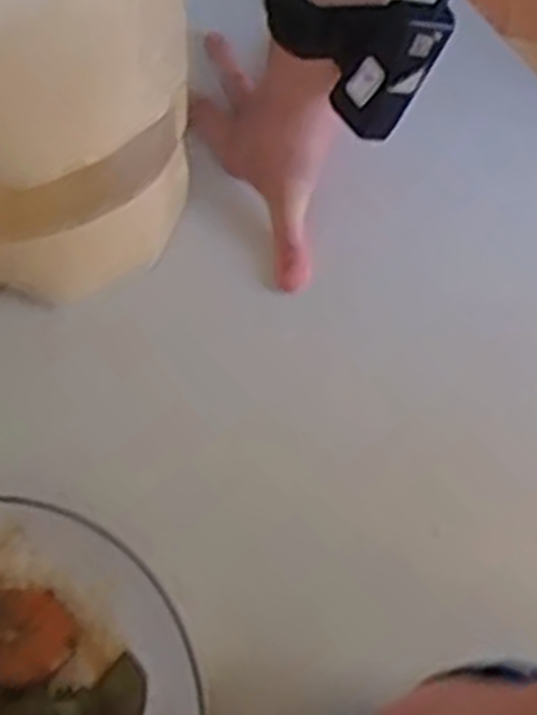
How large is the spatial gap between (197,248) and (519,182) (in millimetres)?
203

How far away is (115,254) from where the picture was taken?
0.538 meters

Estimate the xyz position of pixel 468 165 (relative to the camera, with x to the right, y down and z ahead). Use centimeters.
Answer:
(12.4, -12.0, 60.5)

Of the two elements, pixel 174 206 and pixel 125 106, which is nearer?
pixel 125 106

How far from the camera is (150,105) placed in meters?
0.480

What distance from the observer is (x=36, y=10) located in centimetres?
41.2

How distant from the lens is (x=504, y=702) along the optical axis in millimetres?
375

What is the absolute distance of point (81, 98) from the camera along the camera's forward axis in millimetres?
454

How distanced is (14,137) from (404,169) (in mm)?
256

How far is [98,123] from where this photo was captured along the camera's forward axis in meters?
0.467

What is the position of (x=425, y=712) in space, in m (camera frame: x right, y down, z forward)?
(0.058, 0.133, 0.395)

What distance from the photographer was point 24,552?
1.587ft

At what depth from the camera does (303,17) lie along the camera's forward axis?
1.552 feet

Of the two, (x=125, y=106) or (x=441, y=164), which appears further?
(x=441, y=164)

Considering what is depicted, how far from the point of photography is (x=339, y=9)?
450 millimetres

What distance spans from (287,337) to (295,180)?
0.328 feet

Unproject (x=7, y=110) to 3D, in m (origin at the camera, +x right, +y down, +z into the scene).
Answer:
(-0.121, -0.115, 0.438)

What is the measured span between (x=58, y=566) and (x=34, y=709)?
0.068m

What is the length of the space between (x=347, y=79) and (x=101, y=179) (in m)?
0.133

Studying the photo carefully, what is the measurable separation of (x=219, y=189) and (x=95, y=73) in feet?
0.578
